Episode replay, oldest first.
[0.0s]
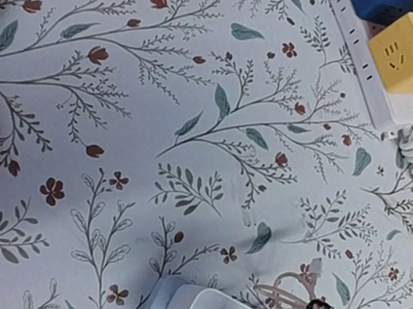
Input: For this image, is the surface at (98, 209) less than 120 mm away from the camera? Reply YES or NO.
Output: NO
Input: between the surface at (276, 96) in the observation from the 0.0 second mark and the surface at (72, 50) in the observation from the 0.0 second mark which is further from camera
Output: Of the surface at (276, 96) in the observation from the 0.0 second mark and the surface at (72, 50) in the observation from the 0.0 second mark, the more distant from the viewpoint is the surface at (276, 96) in the observation from the 0.0 second mark.
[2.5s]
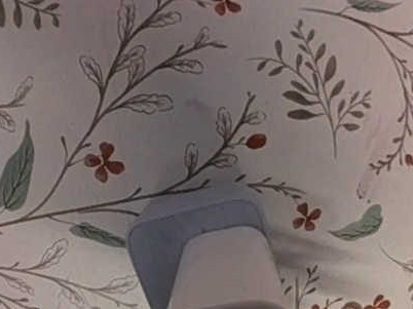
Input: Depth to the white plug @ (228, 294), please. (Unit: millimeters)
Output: The distance between the lens and the white plug @ (228, 294) is 63 mm.
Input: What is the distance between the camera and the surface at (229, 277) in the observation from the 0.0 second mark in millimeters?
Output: The depth of the surface at (229, 277) in the observation from the 0.0 second mark is 237 mm.
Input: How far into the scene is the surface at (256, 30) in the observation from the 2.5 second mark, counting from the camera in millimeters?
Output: The estimated depth of the surface at (256, 30) in the observation from the 2.5 second mark from the camera is 129 mm.
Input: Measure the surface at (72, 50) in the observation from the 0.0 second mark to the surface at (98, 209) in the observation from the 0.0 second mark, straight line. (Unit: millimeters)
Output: The segment joining the surface at (72, 50) in the observation from the 0.0 second mark and the surface at (98, 209) in the observation from the 0.0 second mark has a length of 120 mm.
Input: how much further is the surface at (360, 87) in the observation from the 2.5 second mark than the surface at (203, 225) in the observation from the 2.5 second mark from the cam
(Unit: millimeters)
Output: Compared with the surface at (203, 225) in the observation from the 2.5 second mark, the surface at (360, 87) in the observation from the 2.5 second mark is farther from the lens by 26 mm.
